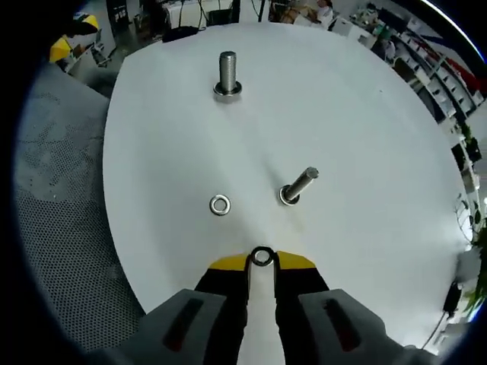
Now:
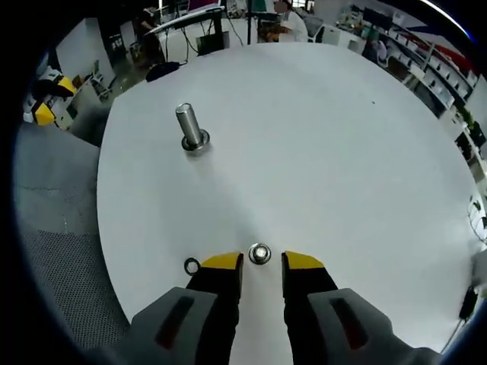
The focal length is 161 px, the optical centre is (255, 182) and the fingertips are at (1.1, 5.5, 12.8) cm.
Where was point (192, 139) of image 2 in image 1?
[226, 86]
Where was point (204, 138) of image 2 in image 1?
[237, 89]
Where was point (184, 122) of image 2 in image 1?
[224, 68]
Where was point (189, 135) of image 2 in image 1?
[225, 82]
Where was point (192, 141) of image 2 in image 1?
[226, 87]
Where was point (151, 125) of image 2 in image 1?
[174, 76]
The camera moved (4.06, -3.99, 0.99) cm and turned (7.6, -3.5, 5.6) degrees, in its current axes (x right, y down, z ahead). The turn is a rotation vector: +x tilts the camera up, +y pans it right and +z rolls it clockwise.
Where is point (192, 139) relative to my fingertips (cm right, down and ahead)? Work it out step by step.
In image 1: (226, 86)
Lens distortion: large, but it mostly cancels out here
Without the rotation = (226, 86) rotated by (-7.6, 3.5, -5.6) degrees = (230, 116)
Disparity in x = 230 - 192 = 38 px
Pixels from centre = 230 - 255 = -25 px
Depth = (focal length * move right - pixels from centre * move ahead) / disparity = (161 * 4.06 - (-25) * 0.99) / 38 = (653.66 - (-24.75)) / 38 = 678.41 / 38 = 17.9 cm
Right of the camera: about -7.5 cm
Down from the camera: about -5.2 cm
From the fingertips = (right, down, depth) - fingertips = (-7.5, -5.2, 17.9) - (1.1, 5.5, 12.8) = (-8.6, -10.7, 5.1) cm
Between the fingers? no
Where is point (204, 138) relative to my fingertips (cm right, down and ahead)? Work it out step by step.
In image 1: (237, 89)
Lens distortion: large, but it mostly cancels out here
Without the rotation = (237, 89) rotated by (-7.6, 3.5, -5.6) degrees = (240, 118)
Disparity in x = 240 - 204 = 36 px
Pixels from centre = 240 - 255 = -15 px
Depth = (focal length * move right - pixels from centre * move ahead) / disparity = (161 * 4.06 - (-15) * 0.99) / 36 = (653.66 - (-14.85)) / 36 = 668.51 / 36 = 18.6 cm
Right of the camera: about -6.3 cm
Down from the camera: about -5.4 cm
From the fingertips = (right, down, depth) - fingertips = (-6.3, -5.4, 18.6) - (1.1, 5.5, 12.8) = (-7.4, -10.9, 5.8) cm
Between the fingers? no
